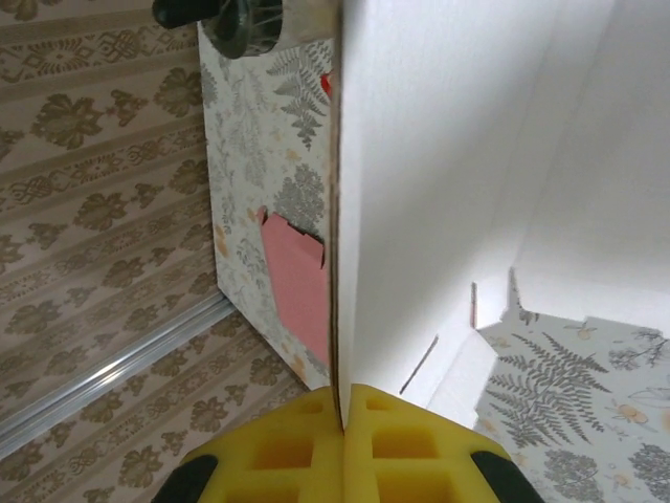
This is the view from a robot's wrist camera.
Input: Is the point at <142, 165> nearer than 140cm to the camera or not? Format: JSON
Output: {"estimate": true}
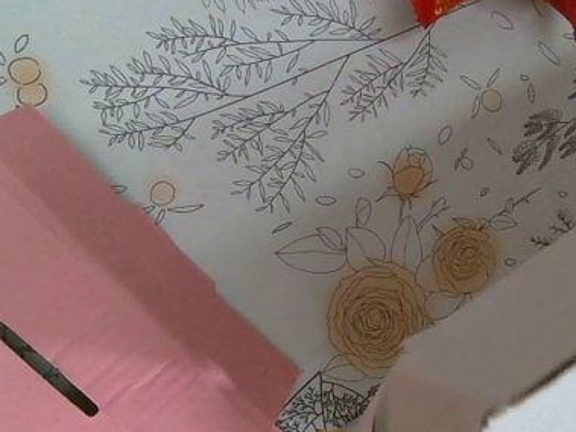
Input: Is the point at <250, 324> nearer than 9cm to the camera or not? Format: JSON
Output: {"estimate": false}
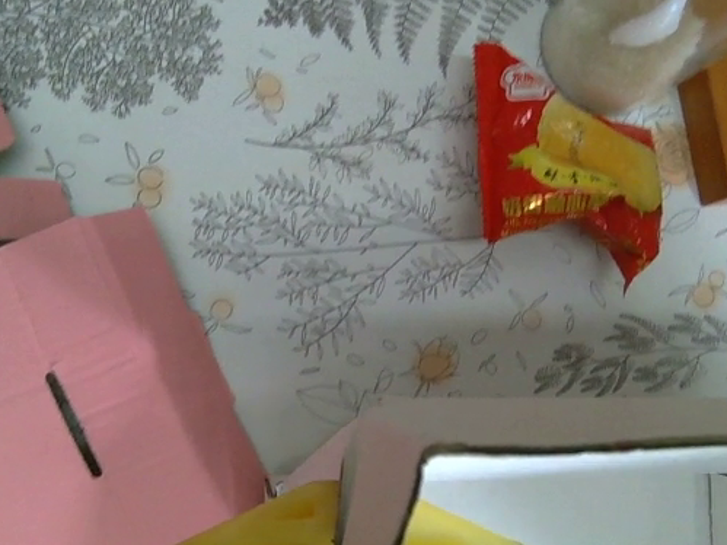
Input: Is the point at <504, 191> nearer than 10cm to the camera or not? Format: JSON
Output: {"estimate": false}
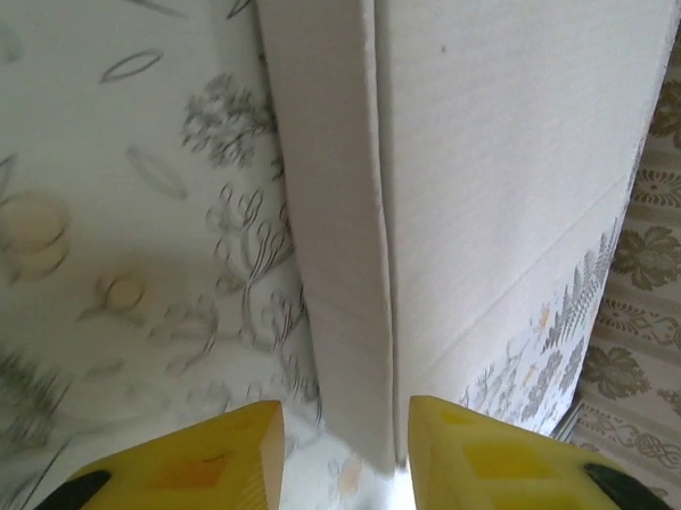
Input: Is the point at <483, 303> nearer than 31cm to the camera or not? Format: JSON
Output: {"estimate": true}
